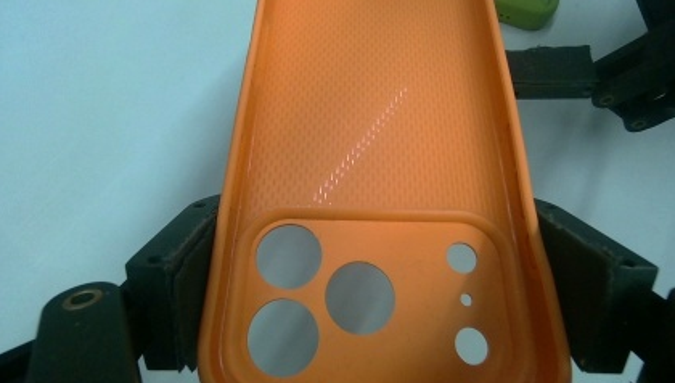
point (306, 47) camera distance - 108 millimeters.
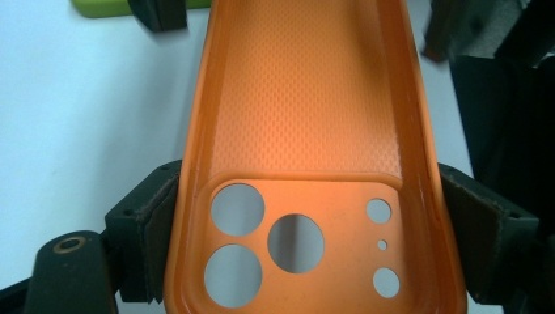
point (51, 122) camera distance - 185 millimeters.
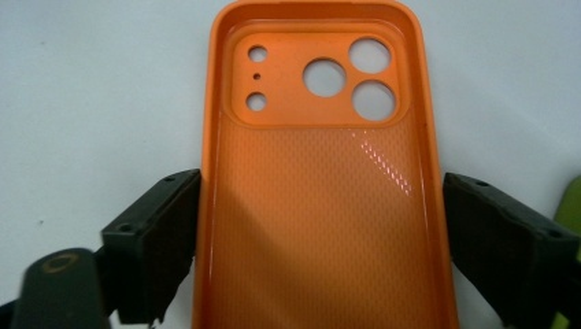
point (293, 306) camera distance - 84 millimeters.
